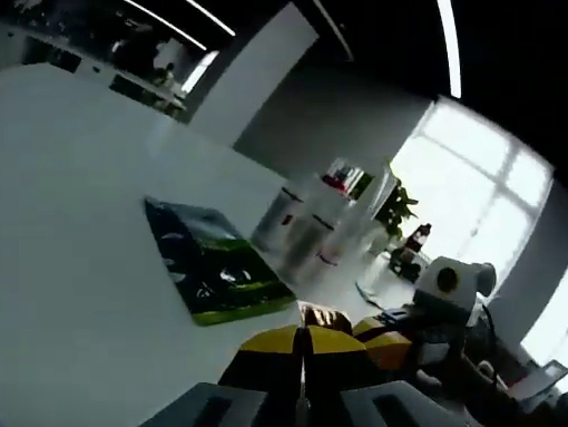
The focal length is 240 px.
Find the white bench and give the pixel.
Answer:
(52, 271)

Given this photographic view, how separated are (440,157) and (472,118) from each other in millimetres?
688

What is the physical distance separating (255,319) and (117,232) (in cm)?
13.5

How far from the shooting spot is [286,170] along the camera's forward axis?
2.939m

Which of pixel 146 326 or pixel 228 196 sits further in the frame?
pixel 228 196

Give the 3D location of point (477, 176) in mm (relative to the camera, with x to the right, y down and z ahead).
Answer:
(1904, -375, 1742)

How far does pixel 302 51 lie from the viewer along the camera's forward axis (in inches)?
98.66

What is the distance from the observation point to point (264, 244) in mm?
310

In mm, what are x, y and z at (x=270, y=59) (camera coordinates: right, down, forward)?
(-188, -1807, 2357)

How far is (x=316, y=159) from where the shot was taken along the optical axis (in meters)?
2.755

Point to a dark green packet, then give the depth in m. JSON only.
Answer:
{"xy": [208, 262], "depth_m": 0.205}

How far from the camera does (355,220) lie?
30.4 cm

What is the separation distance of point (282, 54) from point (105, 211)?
2944 millimetres

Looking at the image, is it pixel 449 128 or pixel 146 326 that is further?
pixel 449 128

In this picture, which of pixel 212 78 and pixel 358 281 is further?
pixel 212 78

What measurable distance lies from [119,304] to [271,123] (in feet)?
11.187

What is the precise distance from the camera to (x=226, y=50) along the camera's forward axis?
90.54 inches

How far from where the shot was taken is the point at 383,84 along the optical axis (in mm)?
2499

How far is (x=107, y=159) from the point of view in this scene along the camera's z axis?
9.10 inches
